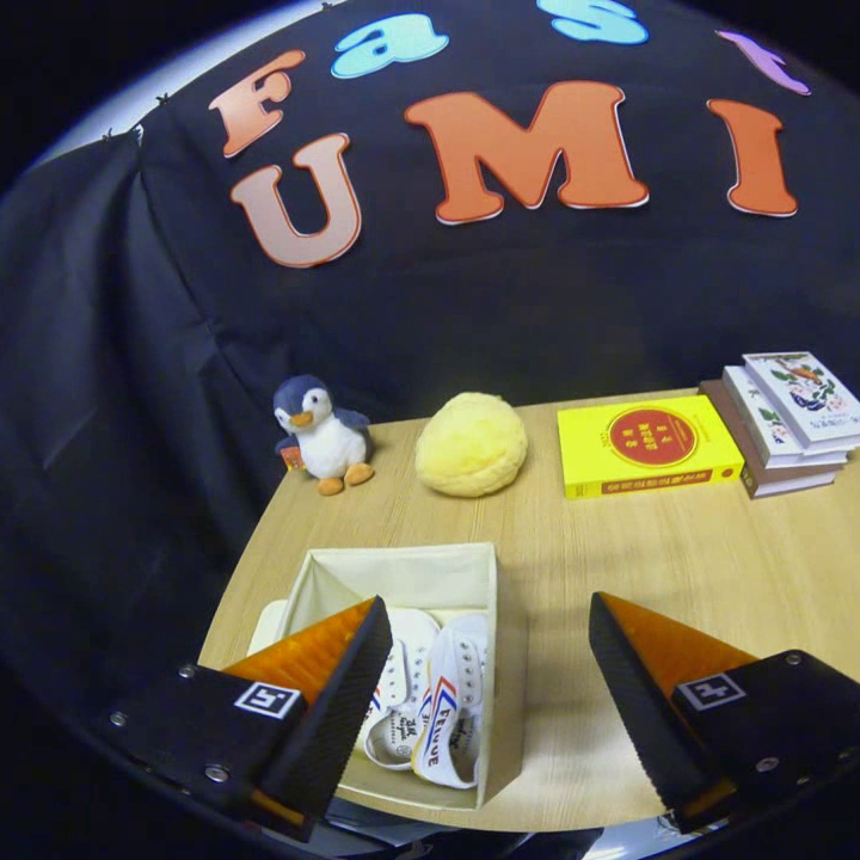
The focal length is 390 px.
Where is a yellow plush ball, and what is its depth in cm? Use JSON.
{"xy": [472, 444], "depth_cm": 52.6}
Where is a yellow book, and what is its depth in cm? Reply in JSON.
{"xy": [647, 444], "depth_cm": 53.7}
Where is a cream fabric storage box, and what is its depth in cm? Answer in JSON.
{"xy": [424, 576], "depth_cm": 35.2}
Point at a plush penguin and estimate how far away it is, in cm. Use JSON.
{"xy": [320, 434], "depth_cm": 60.4}
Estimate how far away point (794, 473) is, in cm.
41.9
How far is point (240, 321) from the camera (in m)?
0.790
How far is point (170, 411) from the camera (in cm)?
75.6
